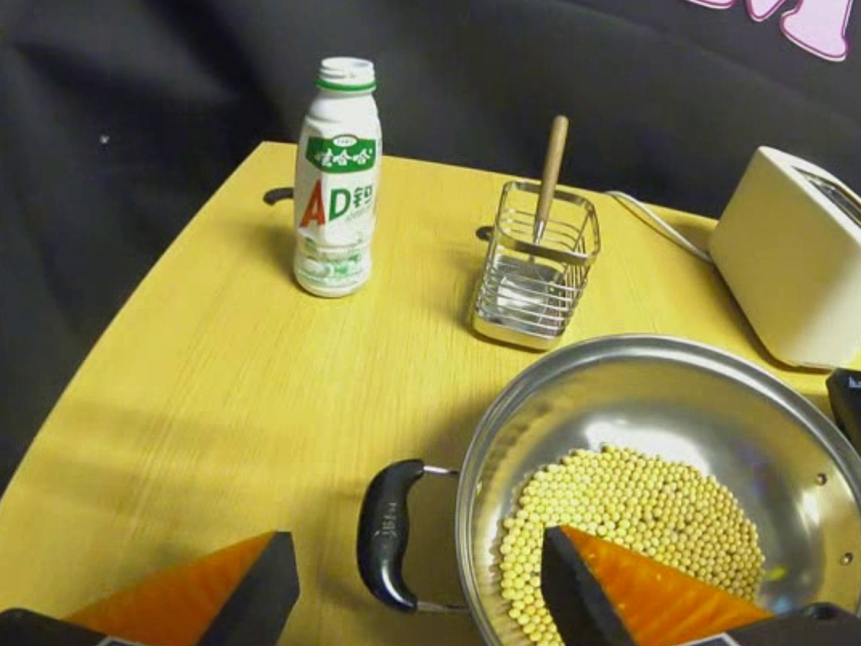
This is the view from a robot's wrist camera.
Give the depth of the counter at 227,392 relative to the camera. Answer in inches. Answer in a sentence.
The counter at 227,392 sits 12.3 in from the camera.
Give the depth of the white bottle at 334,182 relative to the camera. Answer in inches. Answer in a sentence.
The white bottle at 334,182 sits 13.5 in from the camera.
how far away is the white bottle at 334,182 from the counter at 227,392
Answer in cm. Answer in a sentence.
Going straight from the counter at 227,392 to the white bottle at 334,182 covers 17.7 cm.
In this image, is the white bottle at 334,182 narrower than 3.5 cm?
nope
